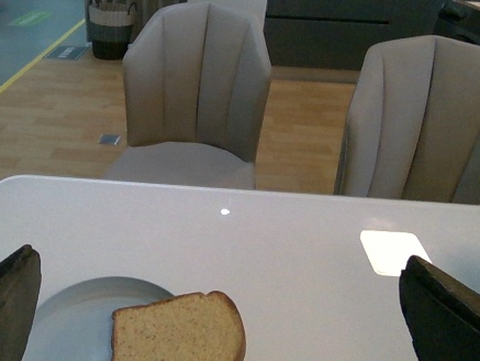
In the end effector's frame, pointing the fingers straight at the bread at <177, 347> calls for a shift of 9 millimeters left and 320 millimeters down.
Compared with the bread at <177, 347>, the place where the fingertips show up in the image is higher.
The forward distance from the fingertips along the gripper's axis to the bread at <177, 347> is 228 millimeters.
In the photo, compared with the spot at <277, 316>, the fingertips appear higher.
